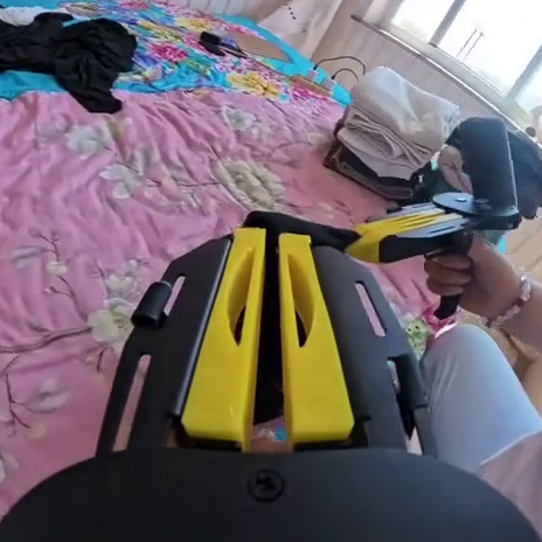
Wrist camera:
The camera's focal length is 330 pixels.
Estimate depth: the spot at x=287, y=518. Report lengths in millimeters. 47 millimeters
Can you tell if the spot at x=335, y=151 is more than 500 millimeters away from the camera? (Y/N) Y
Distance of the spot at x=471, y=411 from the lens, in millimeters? 512 millimeters
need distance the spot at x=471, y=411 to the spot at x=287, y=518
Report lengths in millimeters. 629 millimeters
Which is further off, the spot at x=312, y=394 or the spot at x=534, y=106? the spot at x=534, y=106
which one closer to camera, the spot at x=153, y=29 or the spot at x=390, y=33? the spot at x=153, y=29
